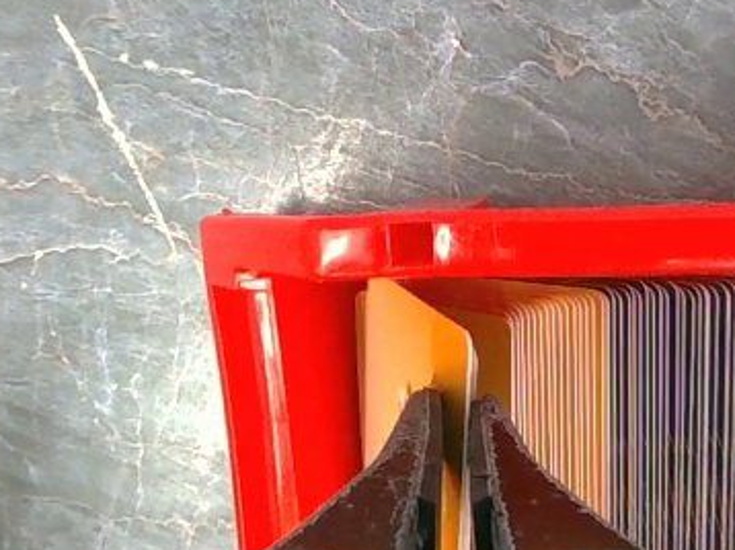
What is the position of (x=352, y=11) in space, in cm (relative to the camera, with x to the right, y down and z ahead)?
(-0.3, -6.5, 20.3)

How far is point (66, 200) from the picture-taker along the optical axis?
0.227 meters

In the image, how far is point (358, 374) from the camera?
196 millimetres

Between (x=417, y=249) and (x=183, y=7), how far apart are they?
119 millimetres

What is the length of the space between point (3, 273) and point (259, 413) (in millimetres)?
102

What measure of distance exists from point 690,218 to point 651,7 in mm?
92

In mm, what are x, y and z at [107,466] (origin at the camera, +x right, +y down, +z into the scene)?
(-73, 55, 235)

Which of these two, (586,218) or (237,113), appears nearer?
(586,218)

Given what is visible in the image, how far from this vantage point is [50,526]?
0.242 m

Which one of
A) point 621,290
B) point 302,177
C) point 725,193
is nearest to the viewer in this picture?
point 621,290

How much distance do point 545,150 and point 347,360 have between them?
7.1 cm

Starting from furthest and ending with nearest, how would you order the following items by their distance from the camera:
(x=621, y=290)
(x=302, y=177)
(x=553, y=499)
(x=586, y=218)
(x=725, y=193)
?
(x=302, y=177)
(x=725, y=193)
(x=621, y=290)
(x=586, y=218)
(x=553, y=499)

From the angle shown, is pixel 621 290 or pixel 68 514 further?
pixel 68 514

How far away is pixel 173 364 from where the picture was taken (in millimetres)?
226

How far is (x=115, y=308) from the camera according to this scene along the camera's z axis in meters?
0.228

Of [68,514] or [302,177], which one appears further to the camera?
[68,514]

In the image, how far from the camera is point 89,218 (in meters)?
0.226

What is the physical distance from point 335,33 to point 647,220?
0.112 meters

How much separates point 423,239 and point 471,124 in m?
0.081

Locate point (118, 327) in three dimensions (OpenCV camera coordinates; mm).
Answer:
(-67, 15, 229)

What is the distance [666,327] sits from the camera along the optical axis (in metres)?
0.164

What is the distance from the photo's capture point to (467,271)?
12.6cm

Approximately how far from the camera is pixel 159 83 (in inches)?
8.53
